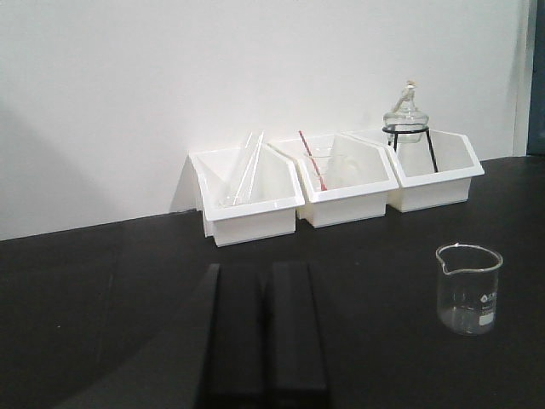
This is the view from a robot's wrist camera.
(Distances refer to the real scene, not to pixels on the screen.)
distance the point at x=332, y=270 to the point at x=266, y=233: 0.146 meters.
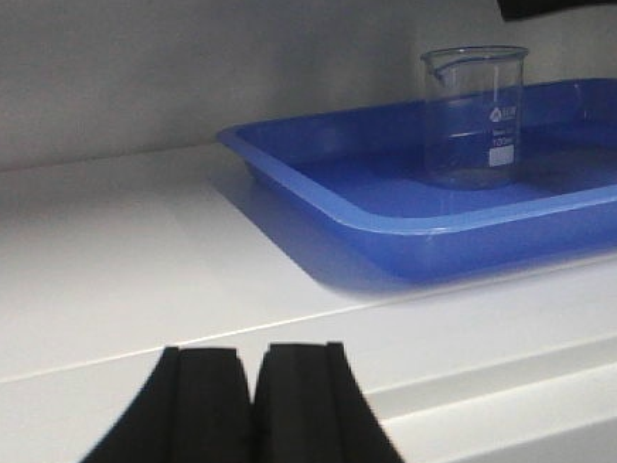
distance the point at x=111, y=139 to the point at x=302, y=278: 0.332 meters.
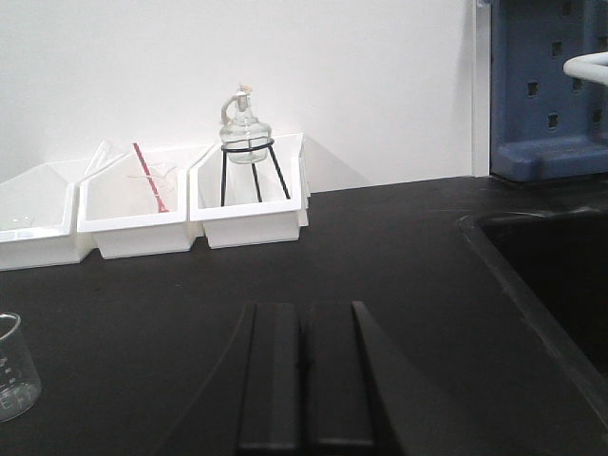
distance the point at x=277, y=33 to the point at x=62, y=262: 0.483 meters.
